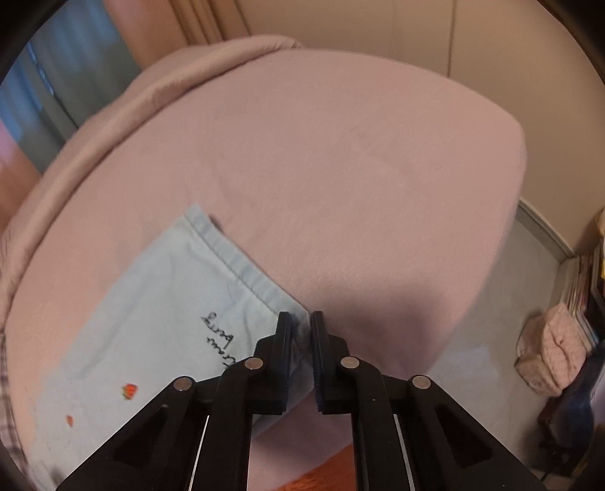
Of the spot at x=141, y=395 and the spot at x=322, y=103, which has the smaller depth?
The spot at x=141, y=395 is in front.
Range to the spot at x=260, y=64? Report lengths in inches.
It's roughly 16.6 in from the lens.
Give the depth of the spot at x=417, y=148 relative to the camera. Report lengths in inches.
The spot at x=417, y=148 sits about 7.1 in away.
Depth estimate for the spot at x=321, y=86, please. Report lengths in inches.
It's 10.9 in away.
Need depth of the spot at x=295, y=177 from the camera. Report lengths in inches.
7.4 in, roughly.
